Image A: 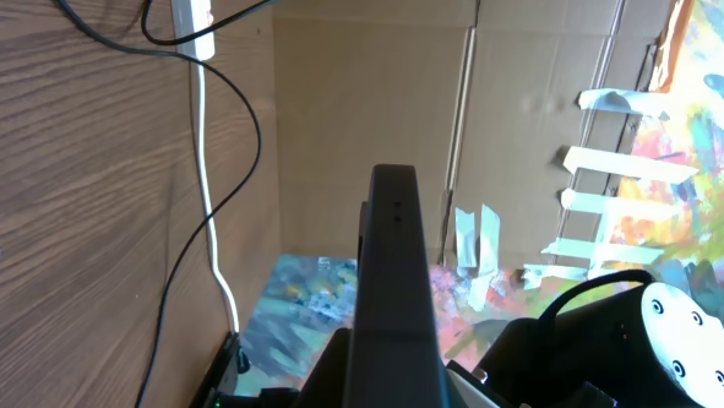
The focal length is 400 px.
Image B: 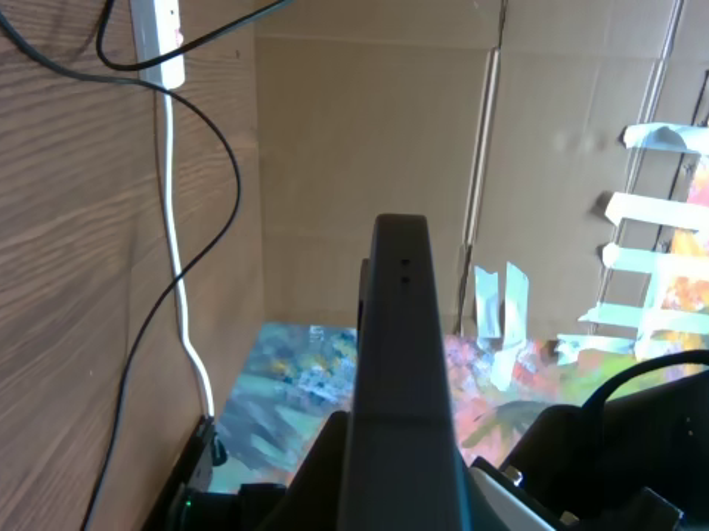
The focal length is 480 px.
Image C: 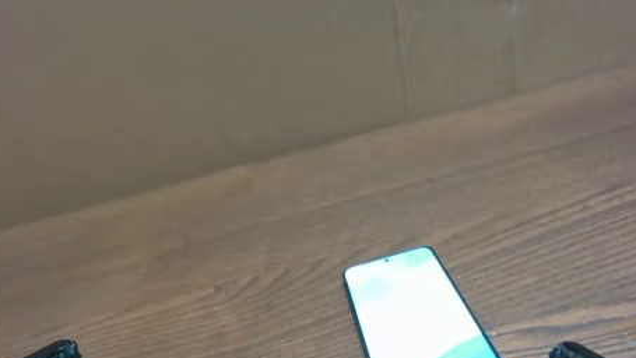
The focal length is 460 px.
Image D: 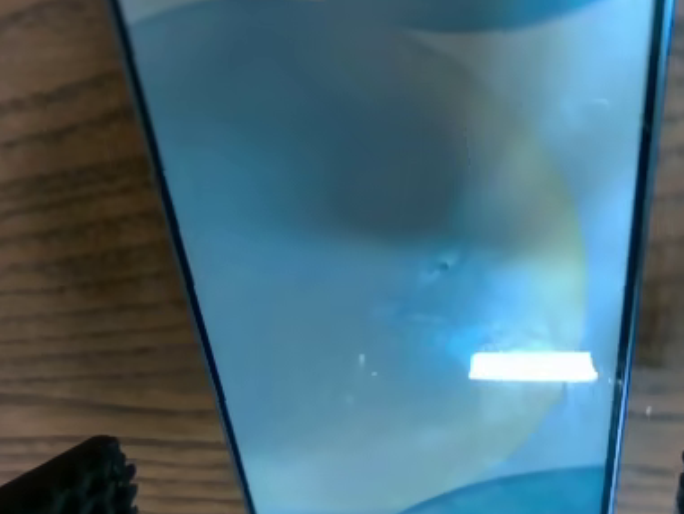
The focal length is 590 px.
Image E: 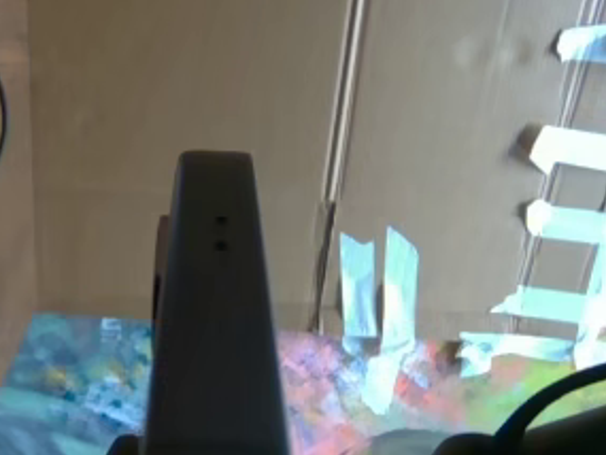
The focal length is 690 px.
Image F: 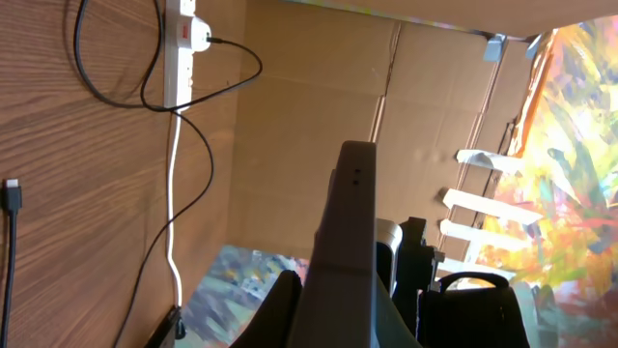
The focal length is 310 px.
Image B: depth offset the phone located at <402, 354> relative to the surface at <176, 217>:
-0.500 m
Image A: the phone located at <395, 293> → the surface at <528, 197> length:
1.030 m
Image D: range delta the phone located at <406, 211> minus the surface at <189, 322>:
-0.026 m
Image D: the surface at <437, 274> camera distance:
0.094 m
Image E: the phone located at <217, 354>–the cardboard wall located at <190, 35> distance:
0.903 m
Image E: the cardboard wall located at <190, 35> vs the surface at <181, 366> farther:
The cardboard wall located at <190, 35>
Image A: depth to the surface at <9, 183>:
0.264 m
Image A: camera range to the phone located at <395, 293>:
0.079 m
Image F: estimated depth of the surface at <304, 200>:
1.066 m
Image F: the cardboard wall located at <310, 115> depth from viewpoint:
0.989 m
